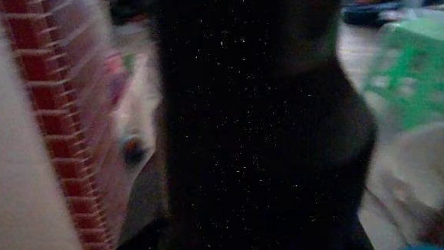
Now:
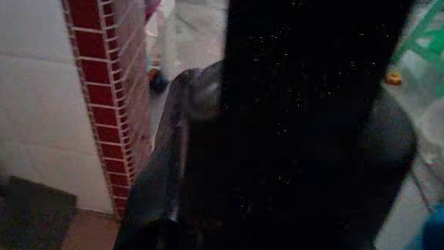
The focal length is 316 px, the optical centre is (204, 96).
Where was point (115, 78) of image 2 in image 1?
[89, 174]
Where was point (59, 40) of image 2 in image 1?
[34, 148]
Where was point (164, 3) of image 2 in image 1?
[135, 83]
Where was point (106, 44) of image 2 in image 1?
[77, 147]
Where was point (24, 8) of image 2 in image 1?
[1, 125]
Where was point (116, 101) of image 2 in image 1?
[91, 193]
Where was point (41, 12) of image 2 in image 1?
[17, 127]
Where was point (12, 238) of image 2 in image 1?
out of view
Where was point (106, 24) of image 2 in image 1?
[76, 131]
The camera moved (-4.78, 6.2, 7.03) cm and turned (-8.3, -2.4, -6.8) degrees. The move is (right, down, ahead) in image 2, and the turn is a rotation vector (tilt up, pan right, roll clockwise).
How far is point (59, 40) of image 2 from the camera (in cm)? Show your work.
Match in image 1: (34, 148)
Lens distortion: small
With the camera's turn undone = (34, 148) rotated by (8.3, 2.4, 6.8) degrees = (50, 82)
Shift in y = 82 - 40 = 42 px
Pixels from centre = 82 - 96 = -14 px
Depth = (focal length * move down - pixels from centre * move ahead) / shift = (316 * 6.2 - (-14) * 7.03) / 42 = (1959.2 - (-98.42)) / 42 = 2057.62 / 42 = 49.0 cm
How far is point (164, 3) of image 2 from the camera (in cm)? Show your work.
Match in image 1: (135, 83)
Lens distortion: small
With the camera's turn undone = (135, 83) rotated by (8.3, 2.4, 6.8) degrees = (152, 29)
Shift in y = 29 - 3 = 26 px
Pixels from centre = 29 - 96 = -67 px
Depth = (focal length * move down - pixels from centre * move ahead) / shift = (316 * 6.2 - (-67) * 7.03) / 26 = (1959.2 - (-471.01)) / 26 = 2430.21 / 26 = 93.5 cm
